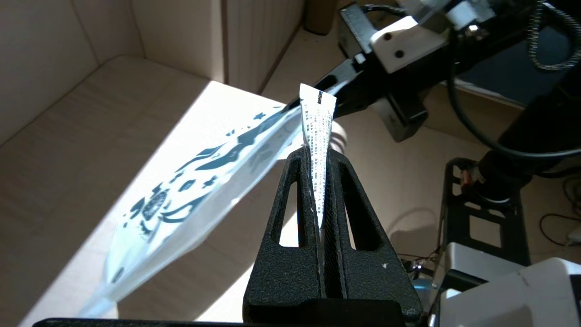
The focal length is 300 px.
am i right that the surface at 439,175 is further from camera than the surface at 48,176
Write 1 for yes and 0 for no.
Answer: 1
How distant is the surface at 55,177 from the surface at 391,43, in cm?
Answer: 34.3
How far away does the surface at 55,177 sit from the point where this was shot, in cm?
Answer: 30.2
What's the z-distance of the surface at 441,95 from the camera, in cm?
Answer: 131.9
